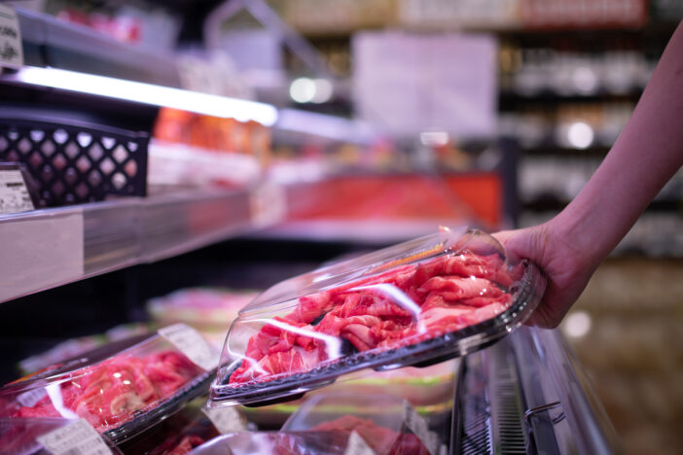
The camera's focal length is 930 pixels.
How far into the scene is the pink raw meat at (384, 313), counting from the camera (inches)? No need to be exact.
28 in
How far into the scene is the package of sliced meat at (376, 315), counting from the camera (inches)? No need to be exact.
28 in
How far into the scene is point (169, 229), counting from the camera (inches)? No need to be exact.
35 in
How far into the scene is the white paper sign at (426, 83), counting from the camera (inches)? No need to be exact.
135 in
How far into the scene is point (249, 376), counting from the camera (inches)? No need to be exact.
29 in
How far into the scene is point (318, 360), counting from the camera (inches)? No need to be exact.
28 in
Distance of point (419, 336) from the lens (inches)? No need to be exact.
27 in
